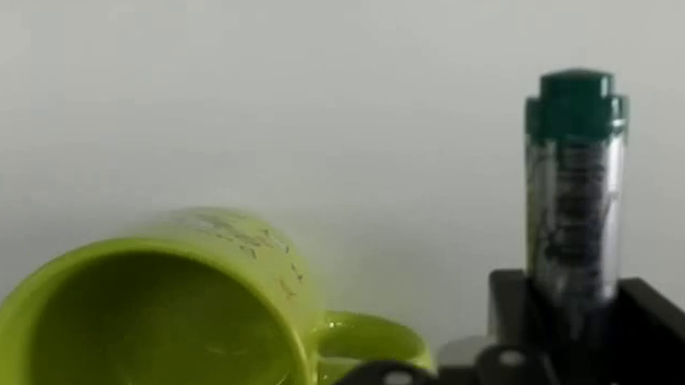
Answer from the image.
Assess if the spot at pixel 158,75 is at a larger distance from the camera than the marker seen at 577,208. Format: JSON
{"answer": true}

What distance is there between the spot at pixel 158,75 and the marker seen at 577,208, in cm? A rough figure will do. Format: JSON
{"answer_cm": 20}

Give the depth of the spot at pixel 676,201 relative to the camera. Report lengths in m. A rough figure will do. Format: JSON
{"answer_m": 0.30}

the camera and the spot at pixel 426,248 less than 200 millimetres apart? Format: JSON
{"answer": false}

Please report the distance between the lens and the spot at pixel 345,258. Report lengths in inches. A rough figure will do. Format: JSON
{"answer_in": 12}

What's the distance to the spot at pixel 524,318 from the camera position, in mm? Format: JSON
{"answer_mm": 142}

